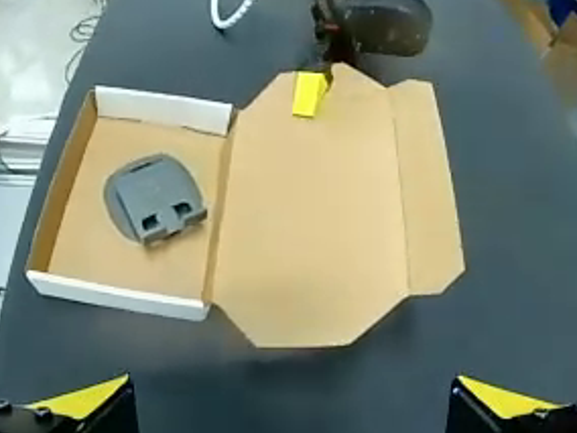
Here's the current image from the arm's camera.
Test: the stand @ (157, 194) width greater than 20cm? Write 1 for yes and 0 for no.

0

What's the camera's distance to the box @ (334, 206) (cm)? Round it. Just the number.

31

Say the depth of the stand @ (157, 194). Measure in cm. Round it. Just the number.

36

